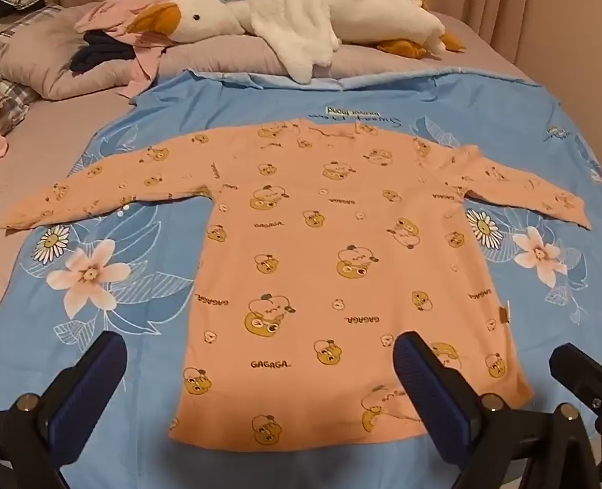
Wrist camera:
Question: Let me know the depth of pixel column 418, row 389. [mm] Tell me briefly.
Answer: The distance from the camera to pixel column 418, row 389 is 92 millimetres.

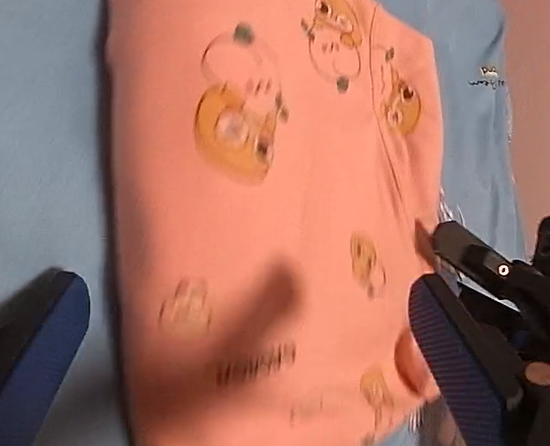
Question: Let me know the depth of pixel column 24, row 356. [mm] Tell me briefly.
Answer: The distance from the camera to pixel column 24, row 356 is 77 millimetres.

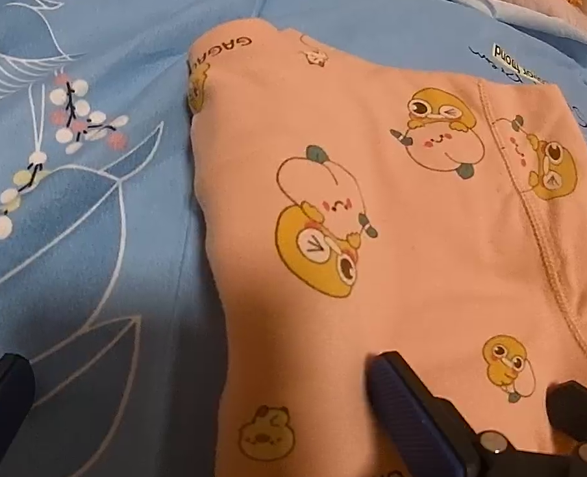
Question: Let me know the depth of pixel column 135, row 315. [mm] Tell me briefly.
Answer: The distance from the camera to pixel column 135, row 315 is 115 millimetres.

